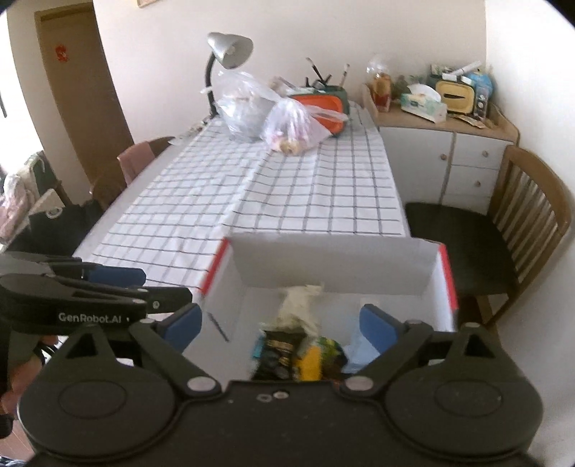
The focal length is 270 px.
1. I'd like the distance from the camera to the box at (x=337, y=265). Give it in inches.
13.5in.
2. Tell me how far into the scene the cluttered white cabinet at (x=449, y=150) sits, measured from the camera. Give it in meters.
Close to 0.784m.
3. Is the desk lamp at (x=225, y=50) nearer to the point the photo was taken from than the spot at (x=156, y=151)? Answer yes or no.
Yes.
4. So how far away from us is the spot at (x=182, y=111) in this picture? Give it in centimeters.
Looks like 116.7cm.
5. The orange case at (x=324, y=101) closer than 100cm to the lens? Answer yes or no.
Yes.
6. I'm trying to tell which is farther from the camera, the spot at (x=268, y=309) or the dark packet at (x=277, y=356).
The spot at (x=268, y=309) is deeper.
